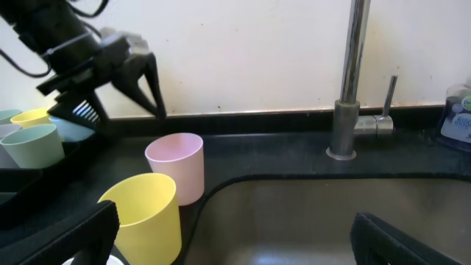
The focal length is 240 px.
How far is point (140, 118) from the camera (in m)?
0.568
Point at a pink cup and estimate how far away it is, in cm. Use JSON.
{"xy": [176, 165], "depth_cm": 31.5}
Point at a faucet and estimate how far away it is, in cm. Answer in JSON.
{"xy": [352, 87], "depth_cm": 38.5}
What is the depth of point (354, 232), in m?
0.095
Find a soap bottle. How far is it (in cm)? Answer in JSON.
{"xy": [458, 117], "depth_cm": 42.5}
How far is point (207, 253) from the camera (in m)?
0.311
